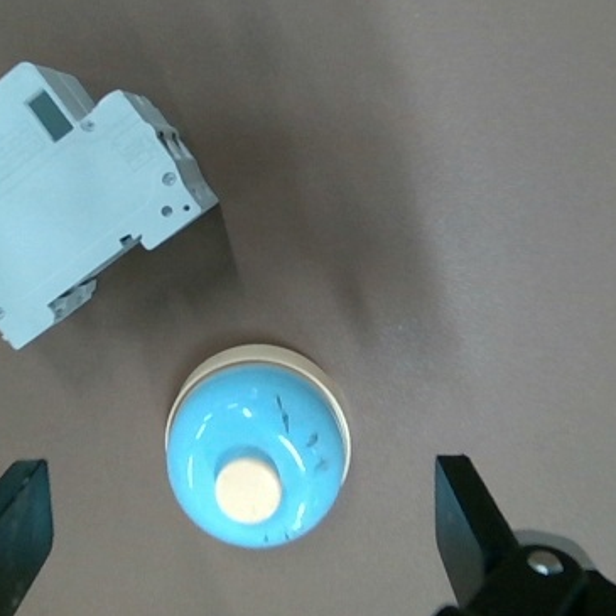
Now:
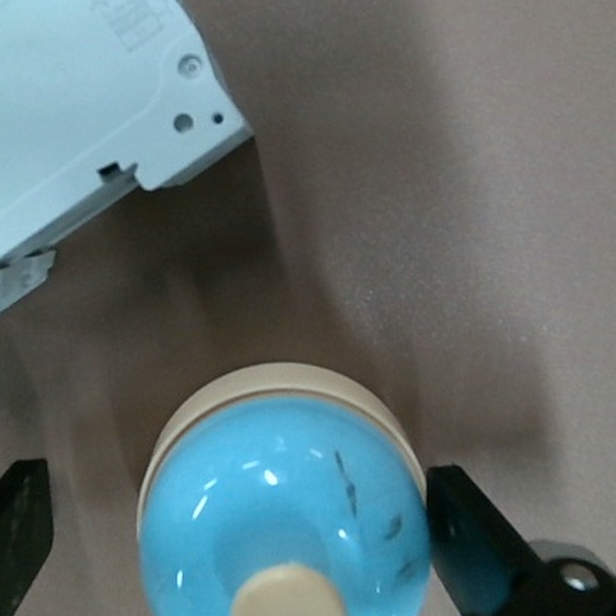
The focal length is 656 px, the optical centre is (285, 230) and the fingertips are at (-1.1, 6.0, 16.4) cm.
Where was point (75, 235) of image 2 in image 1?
[108, 271]
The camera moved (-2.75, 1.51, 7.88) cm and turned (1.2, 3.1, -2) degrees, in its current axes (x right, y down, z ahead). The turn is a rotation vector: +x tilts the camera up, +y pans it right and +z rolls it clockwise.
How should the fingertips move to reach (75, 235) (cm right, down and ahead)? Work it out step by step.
Match in image 1: (108, 271)
Lens distortion: small
Without the rotation = (108, 271) rotated by (-1.2, -3.1, 2) degrees = (67, 279)
Parallax in y = 279 - 235 = 44 px
Pixels from centre = 279 - 230 = 49 px
Depth = (focal length · move down - pixels from centre · move ahead) / parallax = (656 · 1.51 - 49 · 7.88) / 44 = (990.56 - 386.12) / 44 = 604.44 / 44 = 13.7 cm
Right of the camera = (x - centre x) · depth / focal length = (75 - 285) · 13.7 / 656 = -4.4 cm
Down from the camera = (y - centre y) · depth / focal length = (235 - 230) · 13.7 / 656 = 0.1 cm
From the fingertips = (right, down, depth) - fingertips = (-4.4, 0.1, 13.7) - (-1.1, 6.0, 16.4) = (-3.3, -5.9, -2.7) cm
If I closed now, would that point be between the fingertips? no
